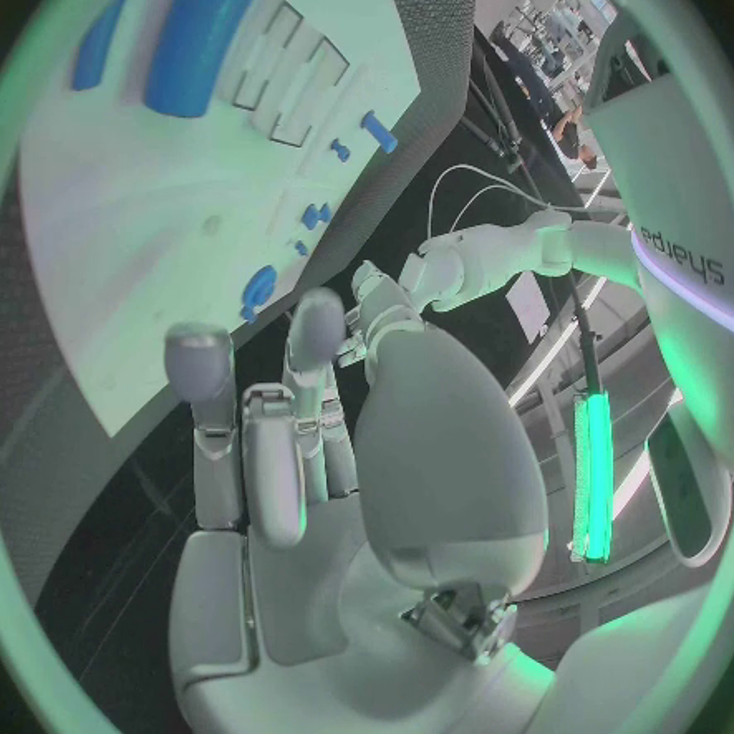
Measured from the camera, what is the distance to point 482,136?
1.630ft

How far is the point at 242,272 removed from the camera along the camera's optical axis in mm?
237

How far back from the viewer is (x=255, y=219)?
188mm

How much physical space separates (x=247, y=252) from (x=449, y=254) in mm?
320

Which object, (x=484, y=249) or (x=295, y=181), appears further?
(x=484, y=249)

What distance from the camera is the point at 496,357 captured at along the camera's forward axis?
3.615 ft

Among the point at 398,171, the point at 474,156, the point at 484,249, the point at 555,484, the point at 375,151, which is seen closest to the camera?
the point at 375,151

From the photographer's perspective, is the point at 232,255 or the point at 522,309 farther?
the point at 522,309

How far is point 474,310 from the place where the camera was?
42.03 inches

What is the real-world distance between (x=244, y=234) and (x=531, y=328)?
53.49 inches

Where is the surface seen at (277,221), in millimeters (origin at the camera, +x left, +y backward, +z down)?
(103, -224, -134)

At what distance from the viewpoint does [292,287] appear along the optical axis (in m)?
0.457

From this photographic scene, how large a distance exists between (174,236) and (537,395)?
3538 mm

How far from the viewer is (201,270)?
16.4 centimetres

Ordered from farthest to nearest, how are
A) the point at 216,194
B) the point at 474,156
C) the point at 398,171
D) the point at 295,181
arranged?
the point at 474,156
the point at 398,171
the point at 295,181
the point at 216,194

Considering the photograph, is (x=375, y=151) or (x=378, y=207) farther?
(x=378, y=207)

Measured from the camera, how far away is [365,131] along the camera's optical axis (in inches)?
8.42

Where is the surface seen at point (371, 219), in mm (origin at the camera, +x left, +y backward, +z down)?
(-16, -618, -356)

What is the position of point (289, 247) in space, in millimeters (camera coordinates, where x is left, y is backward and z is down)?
(116, -304, -143)

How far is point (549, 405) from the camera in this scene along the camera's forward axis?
217.1 cm

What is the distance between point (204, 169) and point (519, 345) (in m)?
1.365

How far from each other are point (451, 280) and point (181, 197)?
0.374 m

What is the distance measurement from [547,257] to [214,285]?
60.4cm
